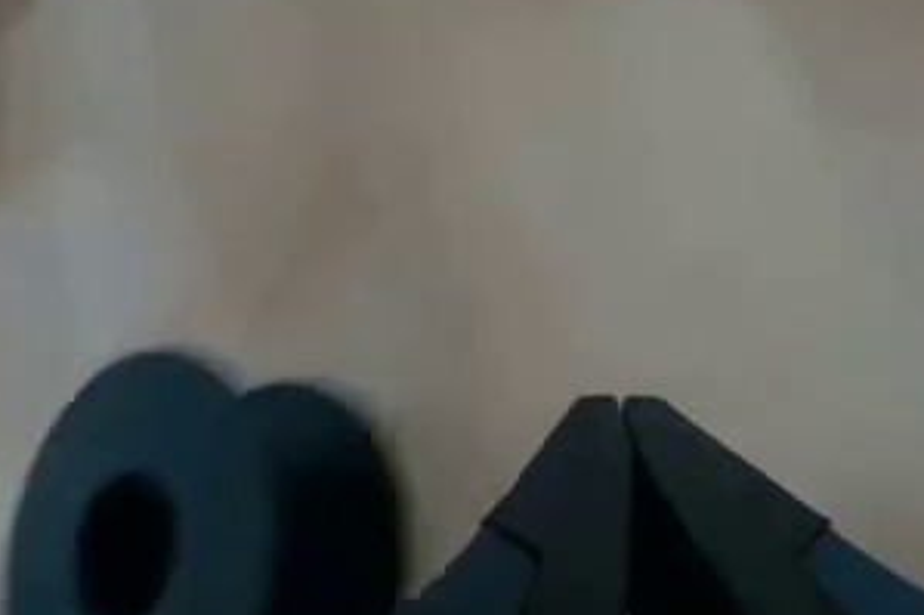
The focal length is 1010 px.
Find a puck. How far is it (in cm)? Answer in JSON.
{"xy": [196, 542], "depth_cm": 16.1}
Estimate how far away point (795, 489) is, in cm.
14.5
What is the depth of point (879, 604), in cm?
6.3
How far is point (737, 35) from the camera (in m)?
0.17
